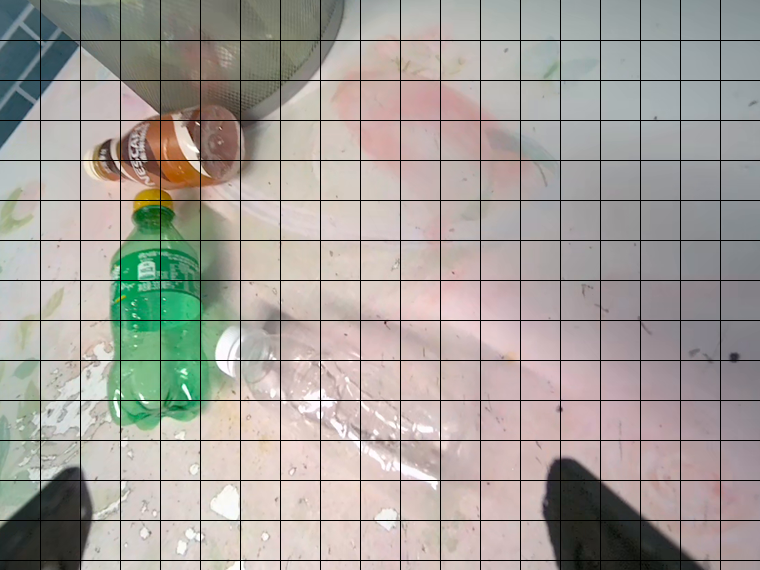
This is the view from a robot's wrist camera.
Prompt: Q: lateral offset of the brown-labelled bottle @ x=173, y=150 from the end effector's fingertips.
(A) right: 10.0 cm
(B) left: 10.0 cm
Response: B

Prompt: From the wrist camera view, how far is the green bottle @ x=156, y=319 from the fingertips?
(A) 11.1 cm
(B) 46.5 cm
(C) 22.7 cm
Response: C

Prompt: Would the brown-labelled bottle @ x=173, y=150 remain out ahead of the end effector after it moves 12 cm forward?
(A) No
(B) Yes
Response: B

